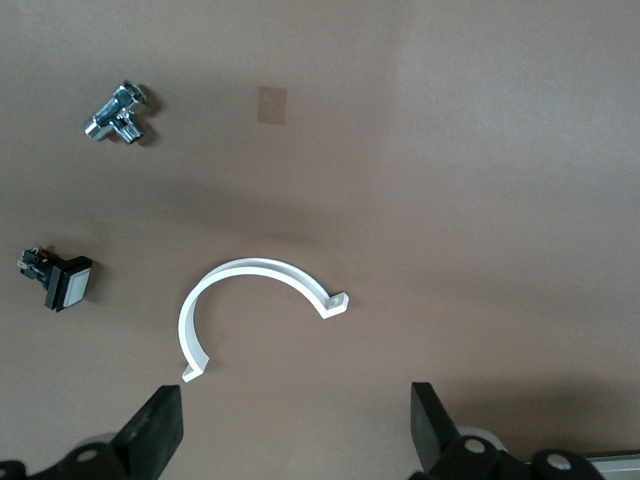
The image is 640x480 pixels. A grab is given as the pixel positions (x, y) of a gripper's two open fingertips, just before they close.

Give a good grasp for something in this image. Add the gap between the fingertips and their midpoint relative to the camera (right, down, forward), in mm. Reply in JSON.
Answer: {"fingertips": [[99, 96], [151, 147]], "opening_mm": 58, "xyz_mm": [-173, -107, 337]}

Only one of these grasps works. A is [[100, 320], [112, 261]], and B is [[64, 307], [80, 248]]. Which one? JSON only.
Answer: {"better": "B", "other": "misses"}

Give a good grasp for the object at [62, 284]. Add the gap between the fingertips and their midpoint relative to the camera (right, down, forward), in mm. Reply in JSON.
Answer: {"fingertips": [[71, 309], [77, 246]], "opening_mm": 76, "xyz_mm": [-254, 36, 392]}

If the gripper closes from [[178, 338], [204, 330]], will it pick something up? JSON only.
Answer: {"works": true}

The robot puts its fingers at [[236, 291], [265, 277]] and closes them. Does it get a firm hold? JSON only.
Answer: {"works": false, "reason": "misses"}

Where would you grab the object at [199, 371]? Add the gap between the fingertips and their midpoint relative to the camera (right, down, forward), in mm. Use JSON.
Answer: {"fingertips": [[212, 257], [229, 283]], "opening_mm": 31, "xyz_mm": [-101, 26, 384]}

